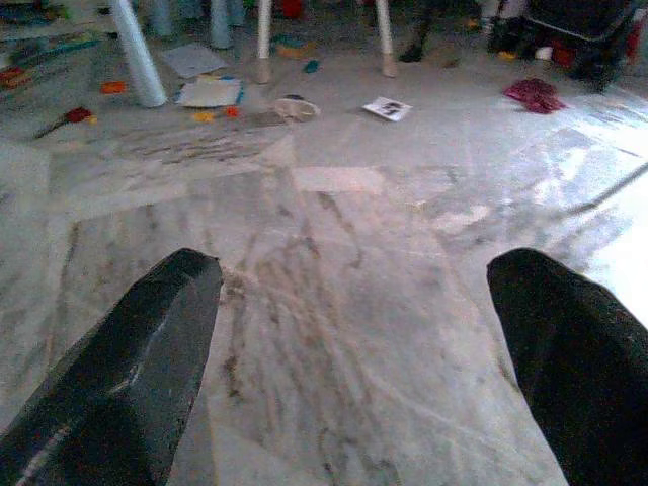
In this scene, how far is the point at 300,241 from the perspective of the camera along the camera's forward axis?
1060mm

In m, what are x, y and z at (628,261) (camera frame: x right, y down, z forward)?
(0.777, 0.057, 1.056)

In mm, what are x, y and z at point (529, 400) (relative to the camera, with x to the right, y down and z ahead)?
(42, 33, 84)

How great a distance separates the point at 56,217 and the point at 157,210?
0.26 meters

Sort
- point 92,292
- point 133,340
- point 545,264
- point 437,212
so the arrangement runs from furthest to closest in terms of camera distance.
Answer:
point 437,212, point 92,292, point 545,264, point 133,340

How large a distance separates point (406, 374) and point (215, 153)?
86.2 cm

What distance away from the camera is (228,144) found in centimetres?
131.3

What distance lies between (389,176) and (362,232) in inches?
9.67

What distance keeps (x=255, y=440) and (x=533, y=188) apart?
1.03 m

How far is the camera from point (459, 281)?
3.268 ft

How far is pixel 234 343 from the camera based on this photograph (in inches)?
34.41

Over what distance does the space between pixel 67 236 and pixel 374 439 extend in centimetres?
88.1

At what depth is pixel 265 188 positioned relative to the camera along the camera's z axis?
1.18m

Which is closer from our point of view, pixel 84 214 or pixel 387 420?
pixel 387 420

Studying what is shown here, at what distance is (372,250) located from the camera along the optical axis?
1.05m

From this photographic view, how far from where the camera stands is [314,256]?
1.03 m

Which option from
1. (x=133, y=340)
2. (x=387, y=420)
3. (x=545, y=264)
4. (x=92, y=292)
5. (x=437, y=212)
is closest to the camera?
(x=133, y=340)

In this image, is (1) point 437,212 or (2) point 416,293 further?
(1) point 437,212

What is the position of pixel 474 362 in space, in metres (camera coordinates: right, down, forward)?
(0.313, 0.259, 0.863)

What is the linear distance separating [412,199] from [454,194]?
5.10 inches

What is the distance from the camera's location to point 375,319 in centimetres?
92.2

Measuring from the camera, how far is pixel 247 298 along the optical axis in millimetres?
945

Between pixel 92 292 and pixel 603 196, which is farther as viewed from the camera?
pixel 603 196
